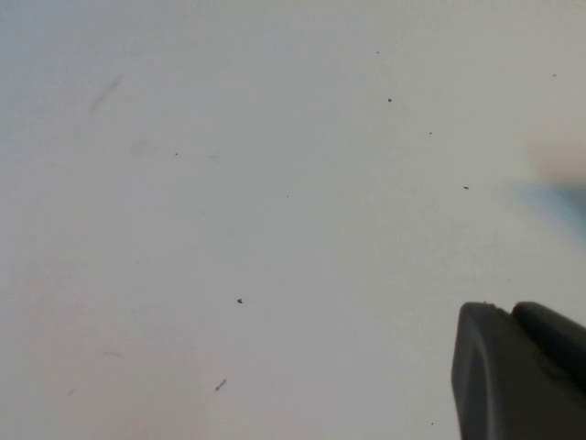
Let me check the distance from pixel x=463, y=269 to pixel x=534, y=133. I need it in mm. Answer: Somewhere around 137 mm.
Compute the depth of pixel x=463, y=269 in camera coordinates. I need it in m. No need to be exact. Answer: 0.29 m from the camera.
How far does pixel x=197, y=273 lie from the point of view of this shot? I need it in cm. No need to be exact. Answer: 30 cm from the camera.
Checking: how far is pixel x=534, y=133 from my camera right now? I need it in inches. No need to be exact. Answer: About 15 in.
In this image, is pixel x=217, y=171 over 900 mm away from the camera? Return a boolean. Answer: false
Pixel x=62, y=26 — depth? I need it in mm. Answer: I'd estimate 495 mm.
